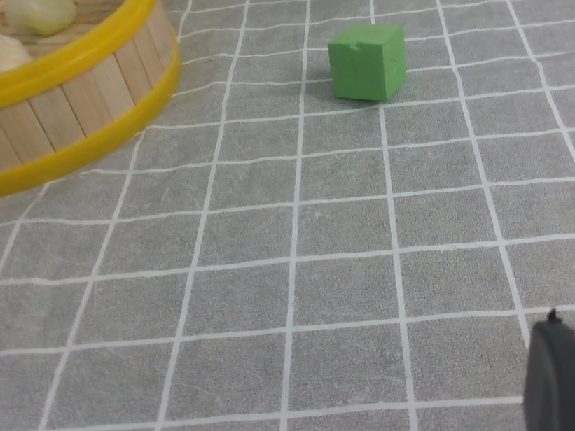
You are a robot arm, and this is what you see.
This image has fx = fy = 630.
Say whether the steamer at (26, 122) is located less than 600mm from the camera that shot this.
Yes
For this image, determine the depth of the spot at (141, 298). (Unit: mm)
301mm
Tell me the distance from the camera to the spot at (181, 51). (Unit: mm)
466mm
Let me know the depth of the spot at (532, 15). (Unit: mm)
424mm
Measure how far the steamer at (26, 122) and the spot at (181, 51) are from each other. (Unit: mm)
146mm
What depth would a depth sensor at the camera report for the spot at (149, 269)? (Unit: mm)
314mm
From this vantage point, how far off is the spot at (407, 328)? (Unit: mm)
262mm
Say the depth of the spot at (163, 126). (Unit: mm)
401mm
